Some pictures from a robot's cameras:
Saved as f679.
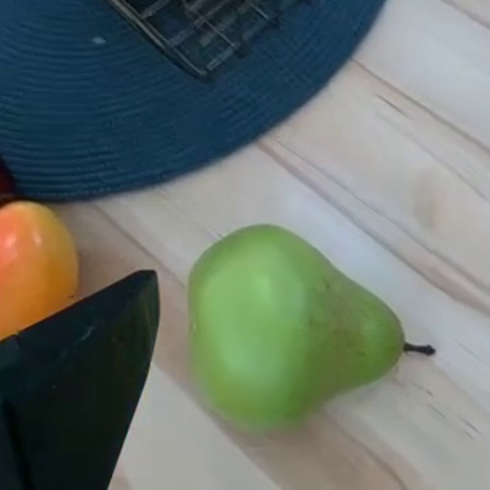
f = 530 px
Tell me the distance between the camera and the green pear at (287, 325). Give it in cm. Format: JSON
{"estimate_cm": 17.4}
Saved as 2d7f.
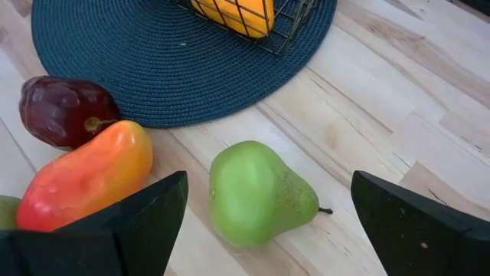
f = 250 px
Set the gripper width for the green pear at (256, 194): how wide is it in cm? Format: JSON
{"estimate_cm": 6.7}
